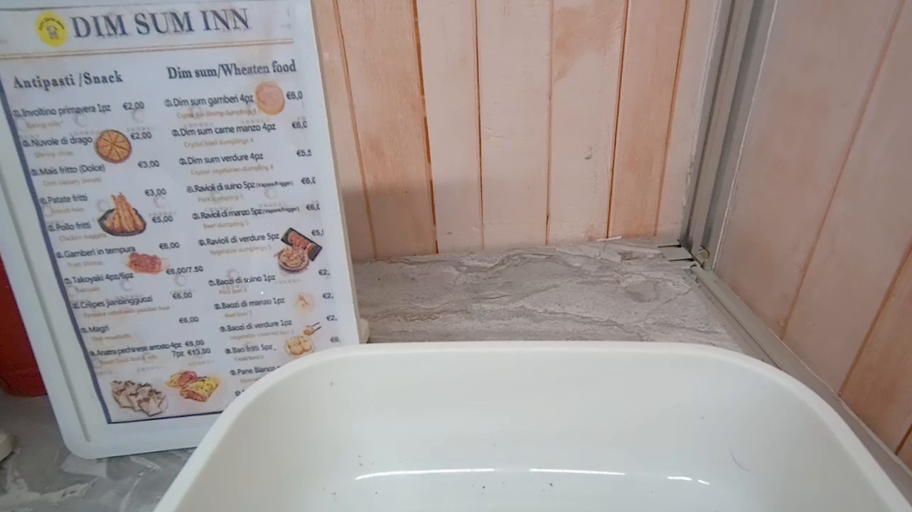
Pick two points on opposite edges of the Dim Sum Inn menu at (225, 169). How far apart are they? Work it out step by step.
True size ≈ 15.0 cm
Opposite edges: (43, 228), (327, 137)
Size in pixels = √((327 − 43)² + (228 − 137)²) = 298 px
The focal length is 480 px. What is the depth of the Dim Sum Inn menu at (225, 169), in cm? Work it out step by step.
Distance = focal length × true size ÷ size in pixels = 480 × 15.0 ÷ 298 = 24.2 cm
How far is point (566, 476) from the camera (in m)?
0.236
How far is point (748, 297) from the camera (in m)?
0.440
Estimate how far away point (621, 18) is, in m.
0.415
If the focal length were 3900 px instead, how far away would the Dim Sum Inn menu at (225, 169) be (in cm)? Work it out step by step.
Distance = focal length × true size ÷ size in pixels = 3900 × 15.0 ÷ 298 = 196.3 cm
